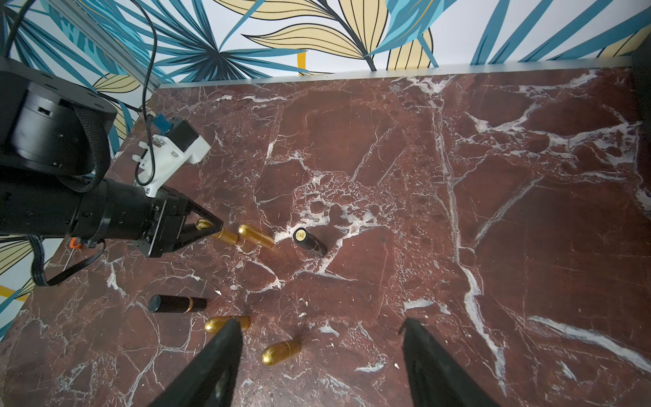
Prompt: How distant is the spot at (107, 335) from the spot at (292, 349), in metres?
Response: 0.354 metres

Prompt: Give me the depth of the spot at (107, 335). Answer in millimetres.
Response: 389 millimetres

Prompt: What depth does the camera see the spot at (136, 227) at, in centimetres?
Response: 24.5 centimetres

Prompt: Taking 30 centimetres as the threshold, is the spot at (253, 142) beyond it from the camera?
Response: Yes

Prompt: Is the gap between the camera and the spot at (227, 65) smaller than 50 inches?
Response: Yes

